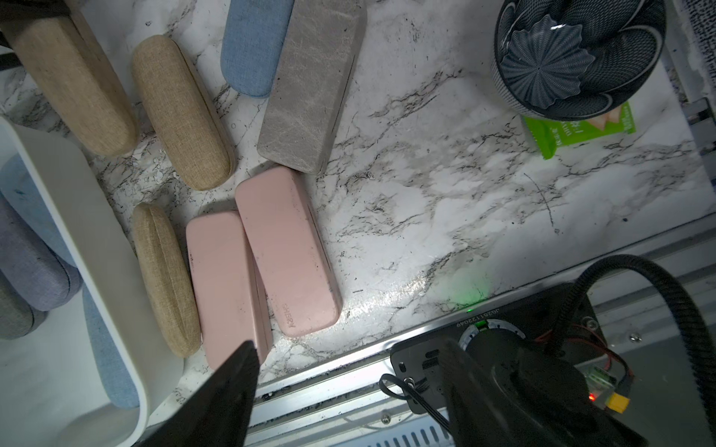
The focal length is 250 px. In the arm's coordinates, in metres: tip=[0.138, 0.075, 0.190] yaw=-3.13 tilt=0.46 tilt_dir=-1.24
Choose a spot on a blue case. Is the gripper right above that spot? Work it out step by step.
Blue case: pixel (257, 21)
Spot straight below the gripper: (376, 263)
Offset right in the picture ≈ -0.117 m
Offset up in the picture ≈ 0.225 m
Picture right, in the arm's axes = (cos(yaw), sin(yaw)) = (cos(-3.13), sin(-3.13)) = (-1.000, -0.012)
Picture up, in the arm's axes = (-sin(yaw), cos(yaw)) = (0.012, -1.000)
Move = offset right · picture right + offset up · picture up = -0.117 · (-1.000, -0.012) + 0.225 · (0.012, -1.000) = (0.120, -0.224) m
Goal = tip + move = (0.138, 0.075) + (0.120, -0.224) = (0.258, -0.149) m
Length of the move = √(0.120² + (-0.224)²) = 0.254 m
Lined up (within 0.02 m)? 0.254 ≥ 0.02, so no
